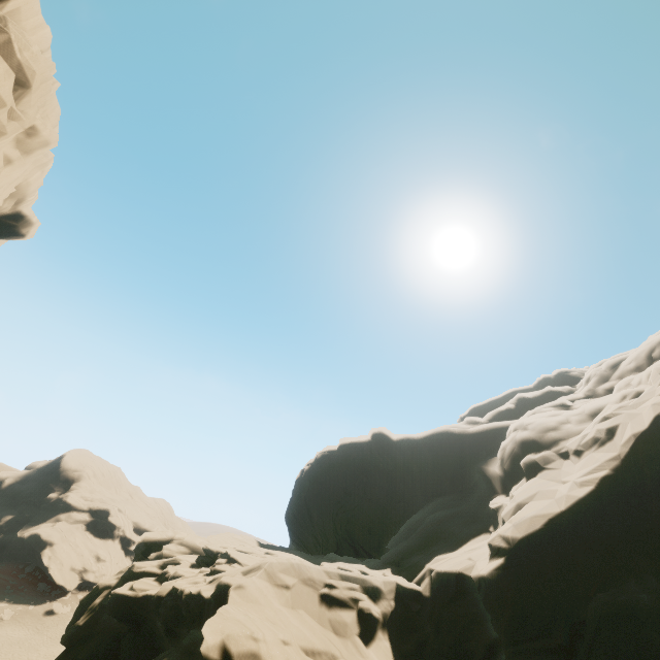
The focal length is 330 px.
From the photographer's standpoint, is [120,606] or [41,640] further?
[41,640]

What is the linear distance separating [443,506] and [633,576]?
1374 centimetres

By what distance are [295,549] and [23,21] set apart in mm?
54806

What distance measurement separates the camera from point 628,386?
77.4ft

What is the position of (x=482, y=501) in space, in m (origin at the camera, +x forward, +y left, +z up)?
(22.66, -10.44, -11.79)

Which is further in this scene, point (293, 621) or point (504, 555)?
point (504, 555)

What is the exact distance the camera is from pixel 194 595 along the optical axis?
13.2 m

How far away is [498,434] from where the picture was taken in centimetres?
2948

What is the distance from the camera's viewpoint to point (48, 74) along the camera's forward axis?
2158 cm

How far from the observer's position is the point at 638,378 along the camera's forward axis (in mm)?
22594

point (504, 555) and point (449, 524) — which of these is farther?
point (449, 524)

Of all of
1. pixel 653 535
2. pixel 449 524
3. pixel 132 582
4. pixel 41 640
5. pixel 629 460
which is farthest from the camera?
pixel 41 640

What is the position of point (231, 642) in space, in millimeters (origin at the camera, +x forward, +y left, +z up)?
(8789, 2623, -8336)

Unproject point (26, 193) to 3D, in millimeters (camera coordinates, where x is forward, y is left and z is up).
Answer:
(29703, 27336, 12299)

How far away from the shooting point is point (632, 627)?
34.2ft

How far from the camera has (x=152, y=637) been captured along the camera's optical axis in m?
16.1

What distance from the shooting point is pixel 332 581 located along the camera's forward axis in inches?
565

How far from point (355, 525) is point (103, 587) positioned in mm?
19954

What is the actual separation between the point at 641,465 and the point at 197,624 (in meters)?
20.1

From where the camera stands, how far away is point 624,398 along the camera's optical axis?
21.0 m

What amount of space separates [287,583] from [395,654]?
18.6ft

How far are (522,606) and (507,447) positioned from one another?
13.0 metres

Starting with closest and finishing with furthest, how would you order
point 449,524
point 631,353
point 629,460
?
point 629,460
point 449,524
point 631,353
